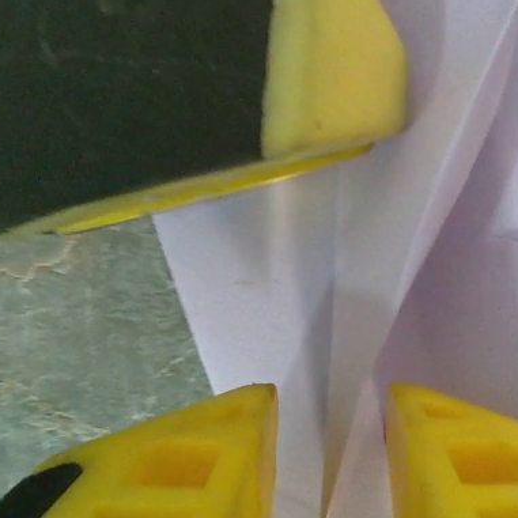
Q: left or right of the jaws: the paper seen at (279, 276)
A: left
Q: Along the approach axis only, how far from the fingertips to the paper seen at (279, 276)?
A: around 0.030 m
